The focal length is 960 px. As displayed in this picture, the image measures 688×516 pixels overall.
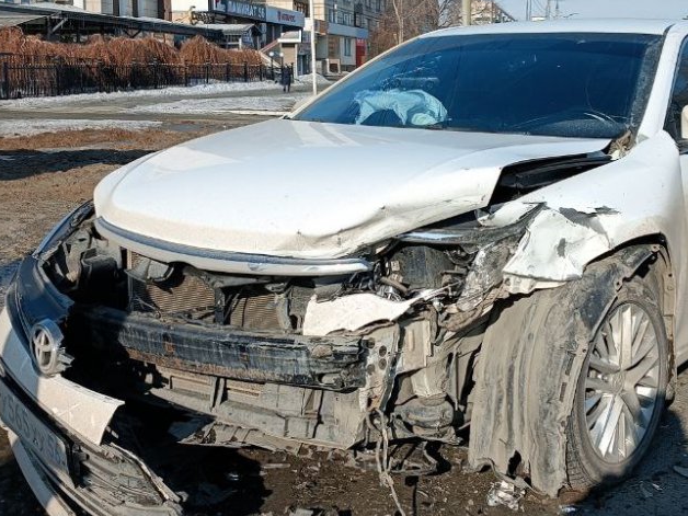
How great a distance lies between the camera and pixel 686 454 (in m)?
3.50

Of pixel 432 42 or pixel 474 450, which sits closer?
pixel 474 450

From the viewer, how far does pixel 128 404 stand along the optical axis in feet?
10.5

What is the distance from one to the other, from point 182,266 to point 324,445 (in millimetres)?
764

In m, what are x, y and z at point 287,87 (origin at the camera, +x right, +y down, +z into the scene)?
(-3.04, -9.30, 51.67)

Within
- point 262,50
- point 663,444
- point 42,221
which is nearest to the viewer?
point 663,444

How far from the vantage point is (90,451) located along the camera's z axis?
2800 millimetres

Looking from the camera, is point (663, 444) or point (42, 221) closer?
point (663, 444)

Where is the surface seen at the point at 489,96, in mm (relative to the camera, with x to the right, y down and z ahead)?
(623, -690, 4033)

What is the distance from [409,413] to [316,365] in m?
0.35

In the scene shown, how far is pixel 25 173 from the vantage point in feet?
37.3

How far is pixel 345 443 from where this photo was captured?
2803mm

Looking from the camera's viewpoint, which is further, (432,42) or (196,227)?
(432,42)

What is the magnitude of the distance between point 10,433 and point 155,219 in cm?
90

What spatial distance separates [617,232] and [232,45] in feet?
228

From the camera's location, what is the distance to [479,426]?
2.89m

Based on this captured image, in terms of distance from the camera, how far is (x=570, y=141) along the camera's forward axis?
3.41 meters

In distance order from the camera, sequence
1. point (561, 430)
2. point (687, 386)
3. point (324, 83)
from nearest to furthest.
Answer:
point (561, 430) < point (687, 386) < point (324, 83)

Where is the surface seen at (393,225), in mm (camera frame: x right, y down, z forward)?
(150, -99, 2841)

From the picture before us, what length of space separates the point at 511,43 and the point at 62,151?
10.7 metres

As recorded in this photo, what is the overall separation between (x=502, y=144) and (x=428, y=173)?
549 mm

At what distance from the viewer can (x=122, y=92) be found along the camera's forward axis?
39.2 meters

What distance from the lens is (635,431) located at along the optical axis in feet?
10.8
